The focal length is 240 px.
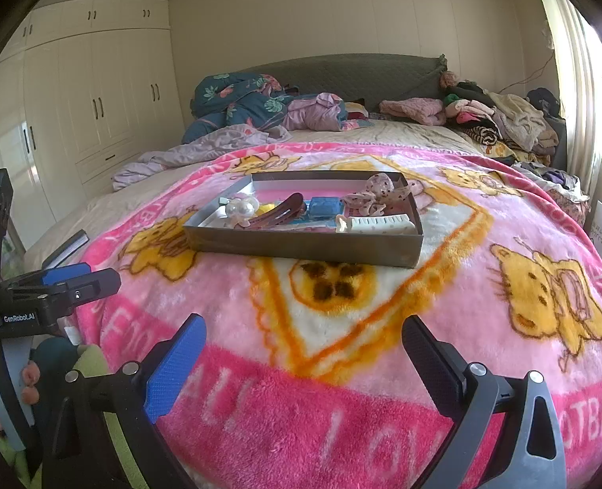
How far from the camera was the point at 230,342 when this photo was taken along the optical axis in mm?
204

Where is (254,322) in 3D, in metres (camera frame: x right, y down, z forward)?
(-0.044, 0.074, 0.221)

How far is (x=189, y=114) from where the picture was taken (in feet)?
8.271

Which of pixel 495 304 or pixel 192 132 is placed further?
pixel 192 132

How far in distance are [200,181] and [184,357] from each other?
61.9 cm

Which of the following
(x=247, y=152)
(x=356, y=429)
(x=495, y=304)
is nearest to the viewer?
(x=356, y=429)

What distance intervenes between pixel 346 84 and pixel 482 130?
3.914 ft

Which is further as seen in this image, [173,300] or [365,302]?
[173,300]

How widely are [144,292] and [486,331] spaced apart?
38.9 cm

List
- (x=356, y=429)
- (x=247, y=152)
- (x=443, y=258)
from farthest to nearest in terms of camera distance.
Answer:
(x=247, y=152) → (x=443, y=258) → (x=356, y=429)

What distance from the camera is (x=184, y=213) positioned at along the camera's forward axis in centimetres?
44.1

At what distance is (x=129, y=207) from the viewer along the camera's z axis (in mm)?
619

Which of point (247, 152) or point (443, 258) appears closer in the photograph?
point (443, 258)

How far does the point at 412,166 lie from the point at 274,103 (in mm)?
1064

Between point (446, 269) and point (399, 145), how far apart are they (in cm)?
66.6

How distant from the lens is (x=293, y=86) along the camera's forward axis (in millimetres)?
1866

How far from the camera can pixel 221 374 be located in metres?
0.179

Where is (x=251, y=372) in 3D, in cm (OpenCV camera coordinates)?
(-4.1, 10.6, 17.9)

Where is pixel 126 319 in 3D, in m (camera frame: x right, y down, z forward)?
(-0.218, 0.092, 0.236)

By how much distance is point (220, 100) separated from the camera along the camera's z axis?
4.202 feet

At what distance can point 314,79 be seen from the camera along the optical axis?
182.8 centimetres

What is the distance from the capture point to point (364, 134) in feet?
3.601

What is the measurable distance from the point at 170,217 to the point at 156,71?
2.838 metres
